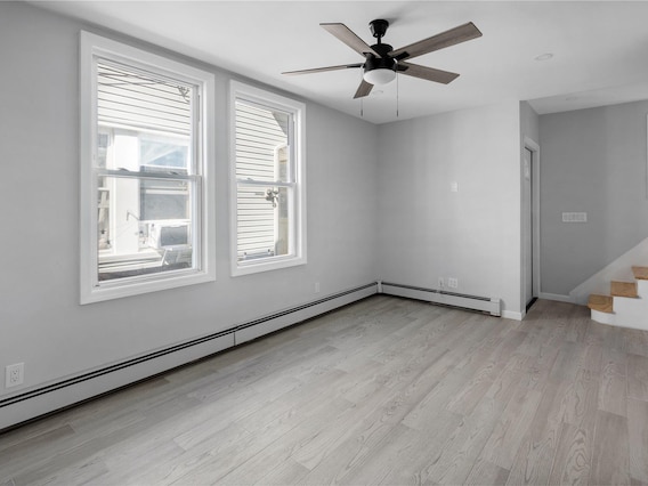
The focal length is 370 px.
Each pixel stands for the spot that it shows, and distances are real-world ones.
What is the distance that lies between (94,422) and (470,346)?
10.2 feet

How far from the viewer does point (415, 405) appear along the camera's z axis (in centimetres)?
251

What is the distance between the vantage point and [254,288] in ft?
12.5

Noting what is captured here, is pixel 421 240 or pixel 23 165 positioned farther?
pixel 421 240

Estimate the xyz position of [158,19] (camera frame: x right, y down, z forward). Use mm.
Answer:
(-1119, -1509, 2550)

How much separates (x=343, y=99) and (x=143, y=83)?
2.19 meters

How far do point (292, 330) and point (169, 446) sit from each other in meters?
2.05

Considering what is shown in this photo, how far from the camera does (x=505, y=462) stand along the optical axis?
6.29ft

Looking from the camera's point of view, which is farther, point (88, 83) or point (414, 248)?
point (414, 248)

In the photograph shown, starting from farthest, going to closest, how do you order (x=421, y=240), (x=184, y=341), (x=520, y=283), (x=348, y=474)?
(x=421, y=240), (x=520, y=283), (x=184, y=341), (x=348, y=474)

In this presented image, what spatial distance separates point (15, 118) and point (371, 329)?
11.3 feet

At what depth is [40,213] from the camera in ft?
7.95

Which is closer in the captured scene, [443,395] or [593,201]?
[443,395]

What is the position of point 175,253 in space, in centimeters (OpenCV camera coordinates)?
(-128, 9, 325)

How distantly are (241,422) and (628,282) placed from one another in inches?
197

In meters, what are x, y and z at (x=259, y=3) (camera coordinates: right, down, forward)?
(-0.40, -1.50, 2.35)

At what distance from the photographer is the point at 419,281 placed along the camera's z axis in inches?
207

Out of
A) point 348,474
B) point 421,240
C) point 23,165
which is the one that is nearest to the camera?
point 348,474

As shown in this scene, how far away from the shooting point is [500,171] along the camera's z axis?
443cm

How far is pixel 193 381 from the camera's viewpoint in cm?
293

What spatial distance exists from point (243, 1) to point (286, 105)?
5.77 feet

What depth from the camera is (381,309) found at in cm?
486

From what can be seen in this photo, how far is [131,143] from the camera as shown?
2.91 metres
